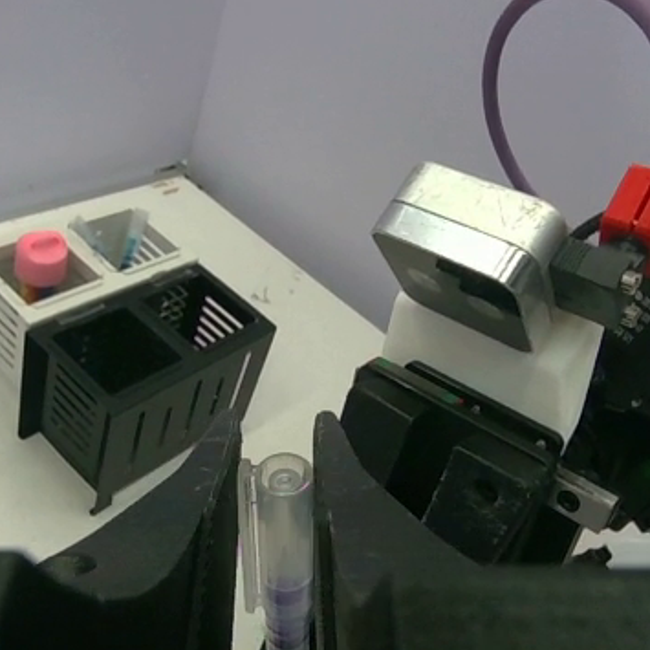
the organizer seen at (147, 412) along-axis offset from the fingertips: 25 cm
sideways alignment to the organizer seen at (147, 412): left by 12 cm
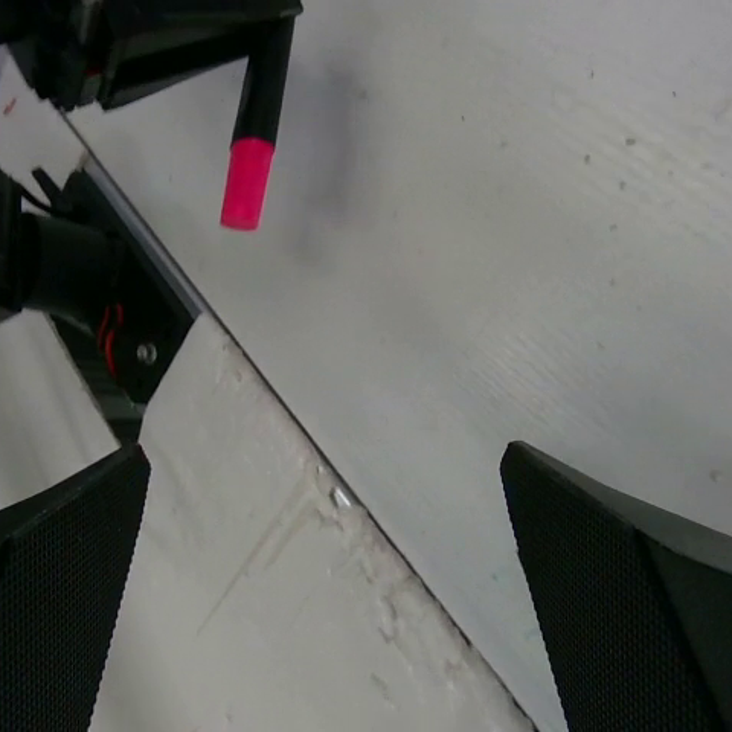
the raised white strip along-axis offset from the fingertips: 2 cm
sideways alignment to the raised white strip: left by 2 cm
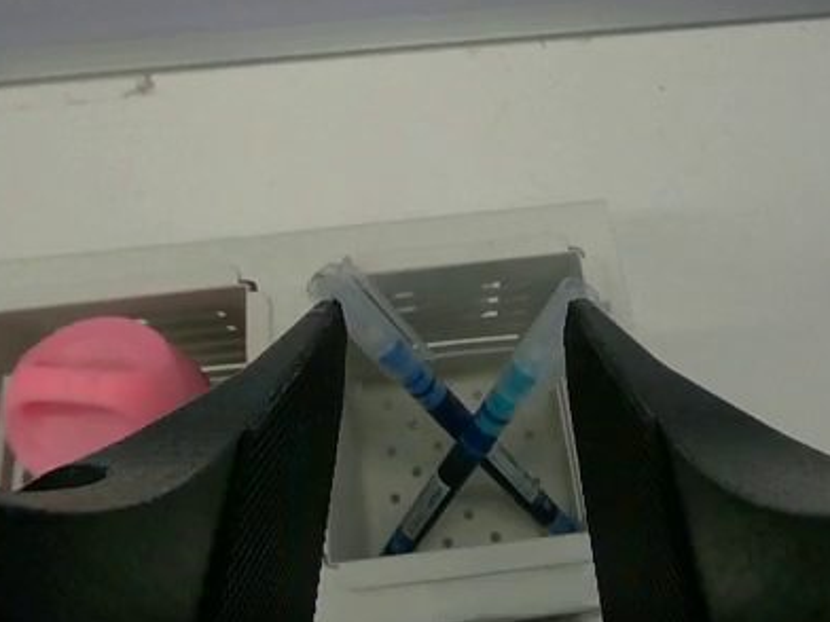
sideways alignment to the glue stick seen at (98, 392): left by 8 cm
